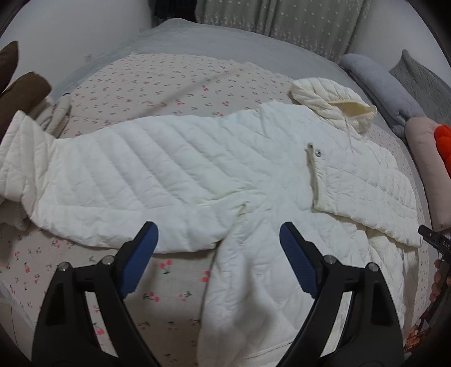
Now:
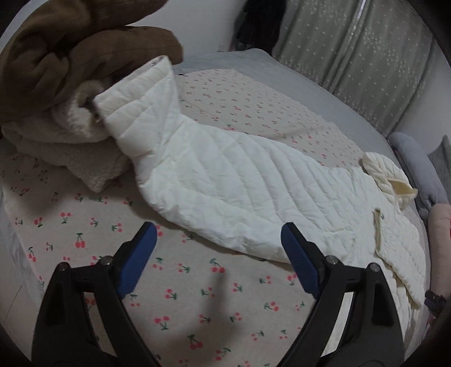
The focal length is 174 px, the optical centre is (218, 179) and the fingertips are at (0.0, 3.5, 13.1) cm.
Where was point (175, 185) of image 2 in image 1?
[54, 205]
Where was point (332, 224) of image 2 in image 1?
[211, 191]
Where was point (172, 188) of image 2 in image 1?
[52, 209]
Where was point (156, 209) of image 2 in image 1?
[46, 229]
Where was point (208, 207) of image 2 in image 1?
[73, 216]
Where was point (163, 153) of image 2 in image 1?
[41, 184]
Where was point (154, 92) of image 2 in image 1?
[11, 152]
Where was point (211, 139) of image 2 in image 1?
[76, 151]
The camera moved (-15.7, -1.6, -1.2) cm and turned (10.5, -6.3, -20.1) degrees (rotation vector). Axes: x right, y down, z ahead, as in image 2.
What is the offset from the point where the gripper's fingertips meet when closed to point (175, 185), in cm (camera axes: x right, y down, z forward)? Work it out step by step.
In image 1: (54, 205)
Lens distortion: too large to triangulate
Depth ≈ 17.4 cm
Right of the camera = (x - centre x) × depth / focal length = (175 - 218) × 17.4 / 174 = -4.3 cm
Down from the camera = (y - centre y) × depth / focal length = (185 - 179) × 17.4 / 174 = 0.6 cm
Offset = (right, down, depth) - fingertips = (-4.3, 0.6, 17.4) - (0.0, 3.5, 13.1) = (-4.3, -2.9, 4.3) cm
Would closing now pinch that exact spot? no
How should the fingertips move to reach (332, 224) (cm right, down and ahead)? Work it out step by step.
In image 1: (211, 191)
Lens distortion: too large to triangulate
Depth ≈ 20.3 cm
Right of the camera ≈ 16.0 cm
Down from the camera ≈ 6.4 cm
Offset = (right, down, depth) - fingertips = (16.0, 6.4, 20.3) - (0.0, 3.5, 13.1) = (16.0, 2.9, 7.2) cm
Would closing now pinch that exact spot? no
